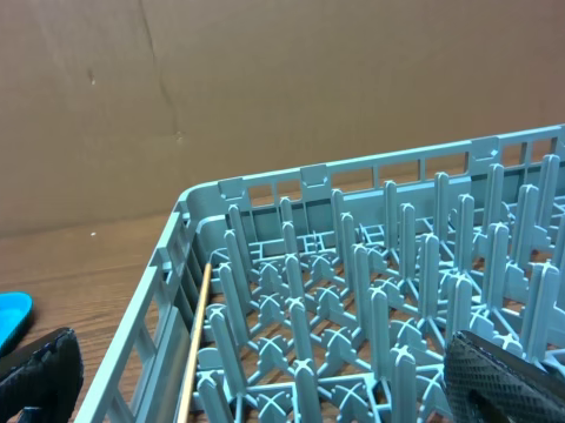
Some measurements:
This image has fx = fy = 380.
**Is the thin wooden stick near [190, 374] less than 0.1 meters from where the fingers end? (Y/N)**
N

